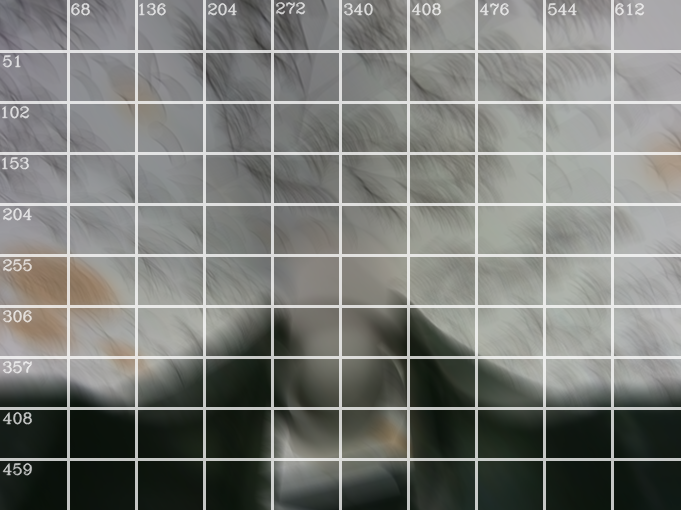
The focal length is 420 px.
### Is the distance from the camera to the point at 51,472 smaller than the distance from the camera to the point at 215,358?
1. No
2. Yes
2

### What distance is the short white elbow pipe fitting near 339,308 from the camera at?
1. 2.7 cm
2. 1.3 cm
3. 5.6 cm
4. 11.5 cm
4

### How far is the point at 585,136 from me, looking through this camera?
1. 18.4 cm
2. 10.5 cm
2

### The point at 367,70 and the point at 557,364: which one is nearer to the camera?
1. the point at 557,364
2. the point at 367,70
2

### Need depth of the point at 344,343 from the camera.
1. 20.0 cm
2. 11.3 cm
2

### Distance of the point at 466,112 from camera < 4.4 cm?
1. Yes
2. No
2

